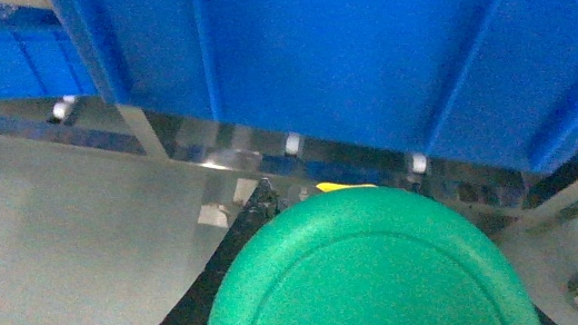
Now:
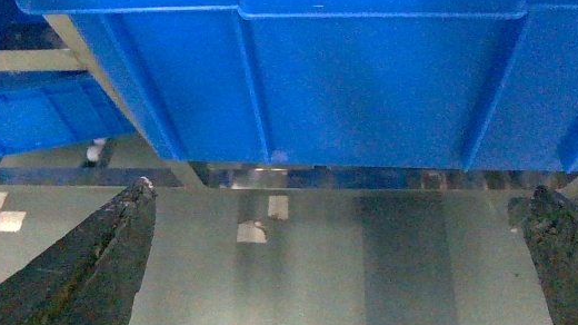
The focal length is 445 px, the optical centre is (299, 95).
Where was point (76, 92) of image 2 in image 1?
[48, 42]
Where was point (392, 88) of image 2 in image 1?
[353, 41]
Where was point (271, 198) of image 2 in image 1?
[240, 182]
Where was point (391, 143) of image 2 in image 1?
[349, 109]
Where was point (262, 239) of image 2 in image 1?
[223, 223]
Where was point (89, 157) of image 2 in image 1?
[55, 113]
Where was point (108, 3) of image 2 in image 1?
out of view
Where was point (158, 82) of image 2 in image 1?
[99, 3]
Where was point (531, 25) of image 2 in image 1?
out of view
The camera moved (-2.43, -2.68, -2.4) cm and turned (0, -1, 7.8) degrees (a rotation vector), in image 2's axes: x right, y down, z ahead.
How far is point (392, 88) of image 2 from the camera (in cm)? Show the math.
Match in image 1: (353, 41)
Lens distortion: small
With the camera's turn undone = (353, 41) rotated by (0, 1, -7.8) degrees = (353, 34)
Parallax in y = 34 - 88 = -54 px
Pixels from centre = 34 - 95 = -61 px
Depth = (focal length * move down - pixels from centre * move ahead) / parallax = (445 * (-2.68) - (-61) * (-2.4)) / (-54) = (-1192.6 - 146.4) / (-54) = -1339 / (-54) = 24.8 cm
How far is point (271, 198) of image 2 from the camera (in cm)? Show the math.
Match in image 1: (240, 182)
Lens distortion: small
With the camera's turn undone = (240, 182) rotated by (0, 1, -7.8) degrees = (260, 188)
Parallax in x = 260 - 271 = -11 px
Pixels from centre = 260 - 299 = -39 px
Depth = (focal length * move right - pixels from centre * move ahead) / parallax = (445 * (-2.43) - (-39) * (-2.4)) / (-11) = (-1081.35 - 93.6) / (-11) = -1174.95 / (-11) = 106.8 cm
